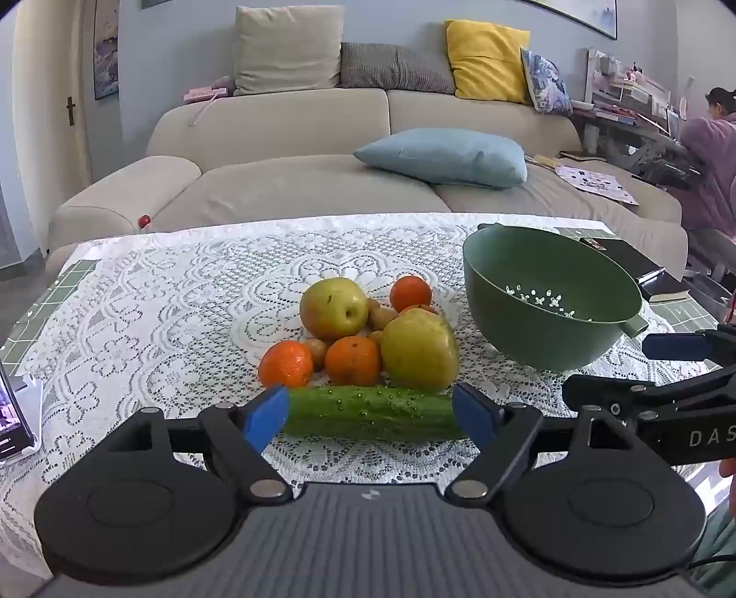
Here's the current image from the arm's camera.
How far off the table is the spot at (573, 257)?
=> 6.3 cm
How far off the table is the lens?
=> 22.0 cm
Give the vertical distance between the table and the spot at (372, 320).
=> 1.9 cm
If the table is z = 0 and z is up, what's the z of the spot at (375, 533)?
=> 16.0 cm
